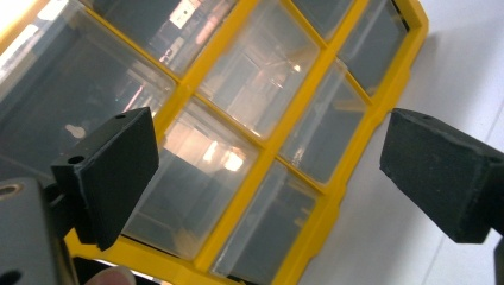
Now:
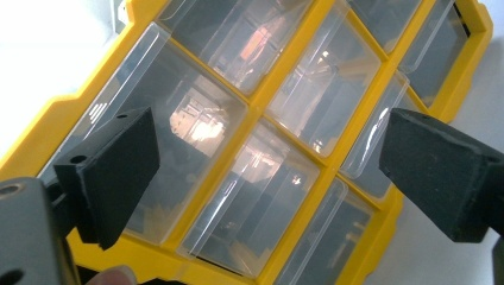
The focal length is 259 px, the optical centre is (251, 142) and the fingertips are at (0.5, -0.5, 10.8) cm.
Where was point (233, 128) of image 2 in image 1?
[163, 104]
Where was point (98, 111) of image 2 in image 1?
[5, 78]
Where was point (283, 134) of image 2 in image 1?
[218, 114]
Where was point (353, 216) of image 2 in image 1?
[297, 200]
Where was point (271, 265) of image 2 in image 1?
[209, 246]
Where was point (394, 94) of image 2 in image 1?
[333, 80]
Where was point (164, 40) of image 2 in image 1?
[78, 9]
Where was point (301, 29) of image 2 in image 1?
[236, 6]
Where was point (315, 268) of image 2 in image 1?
[257, 251]
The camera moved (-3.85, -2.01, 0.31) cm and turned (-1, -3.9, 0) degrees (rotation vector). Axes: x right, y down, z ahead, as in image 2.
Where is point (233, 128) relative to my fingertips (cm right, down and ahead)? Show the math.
In image 1: (163, 104)
Lens distortion: small
With the camera's turn undone = (163, 104) rotated by (1, 3.9, 0) degrees = (182, 100)
Disparity in x = 182 - 233 = -51 px
Pixels from centre = 182 - 251 = -69 px
Depth = (focal length * move right - pixels from centre * move ahead) / disparity = (259 * (-3.85) - (-69) * 0.31) / (-51) = (-997.15 - (-21.39)) / (-51) = -975.76 / (-51) = 19.1 cm
Right of the camera = (x - centre x) * depth / focal length = (233 - 251) * 19.1 / 259 = -1.3 cm
Down from the camera = (y - centre y) * depth / focal length = (128 - 142) * 19.1 / 259 = -1.0 cm
From the fingertips = (right, down, depth) - fingertips = (-1.3, -1.0, 19.1) - (0.5, -0.5, 10.8) = (-1.8, -0.5, 8.3) cm
If I closed now, would that point be between the fingertips? no
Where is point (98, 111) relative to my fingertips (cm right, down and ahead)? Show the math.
In image 1: (5, 78)
Lens distortion: small
With the camera's turn undone = (5, 78) rotated by (1, 3.9, 0) degrees = (36, 77)
Disparity in x = 36 - 98 = -62 px
Pixels from centre = 36 - 251 = -215 px
Depth = (focal length * move right - pixels from centre * move ahead) / disparity = (259 * (-3.85) - (-215) * 0.31) / (-62) = (-997.15 - (-66.65)) / (-62) = -930.5 / (-62) = 15.0 cm
Right of the camera = (x - centre x) * depth / focal length = (98 - 251) * 15.0 / 259 = -8.9 cm
Down from the camera = (y - centre y) * depth / focal length = (111 - 142) * 15.0 / 259 = -1.8 cm
From the fingertips = (right, down, depth) - fingertips = (-8.9, -1.8, 15.0) - (0.5, -0.5, 10.8) = (-9.4, -1.3, 4.2) cm
If I closed now, would that point be between the fingertips? no
